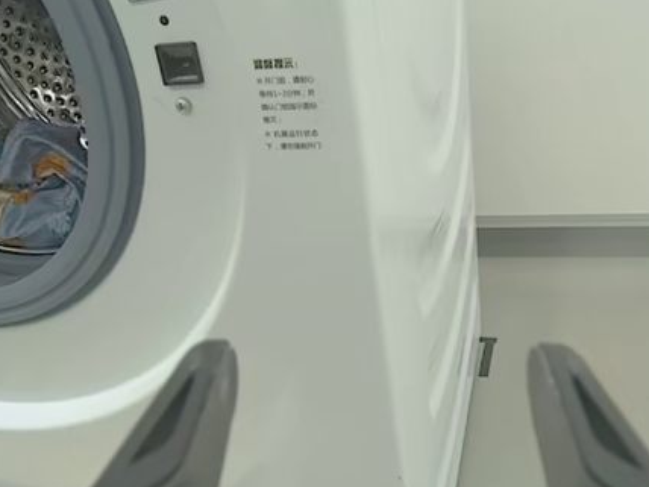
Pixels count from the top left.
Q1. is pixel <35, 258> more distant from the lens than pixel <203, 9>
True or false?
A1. True.

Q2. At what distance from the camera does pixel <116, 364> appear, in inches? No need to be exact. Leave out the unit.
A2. 19

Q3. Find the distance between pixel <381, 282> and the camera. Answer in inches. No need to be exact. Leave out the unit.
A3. 15

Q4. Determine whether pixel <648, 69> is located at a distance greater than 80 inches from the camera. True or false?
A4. False.

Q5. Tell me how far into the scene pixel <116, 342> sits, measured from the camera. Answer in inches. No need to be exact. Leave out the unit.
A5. 18

